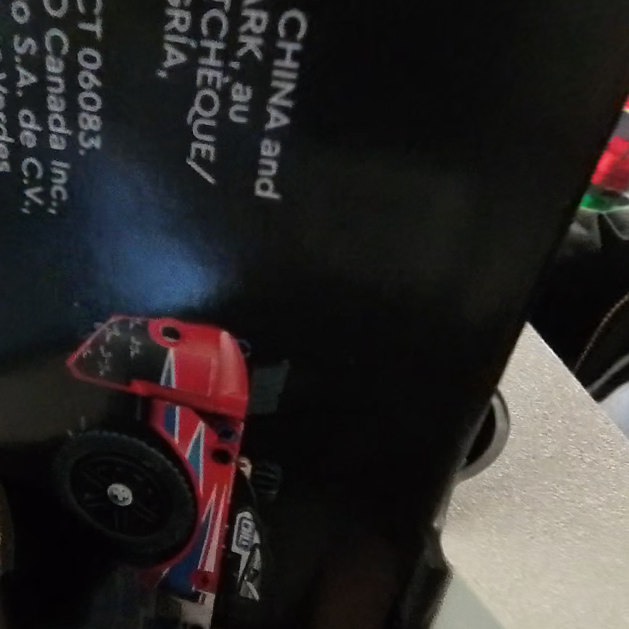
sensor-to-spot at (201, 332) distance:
0.07 meters
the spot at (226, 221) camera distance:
0.06 meters
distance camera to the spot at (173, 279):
0.06 meters
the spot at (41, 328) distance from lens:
0.07 meters
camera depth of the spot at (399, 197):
0.06 meters
